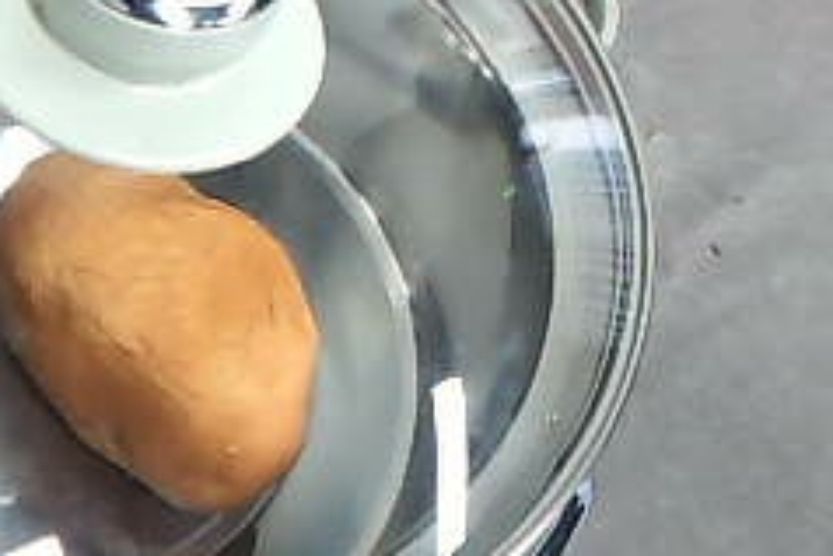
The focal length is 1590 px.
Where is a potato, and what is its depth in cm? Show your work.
Location: (155, 305)
Endpoints: (77, 433), (232, 209)
Size in pixels = √((232 − 77)² + (433 − 209)²) = 272 px
Real size ≈ 6.1 cm
Depth = focal length × real size ÷ size in pixels = 1590 × 6.1 ÷ 272 = 35.7 cm
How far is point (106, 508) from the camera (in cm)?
38.2
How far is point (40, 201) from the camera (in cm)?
36.1
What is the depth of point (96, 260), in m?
0.350
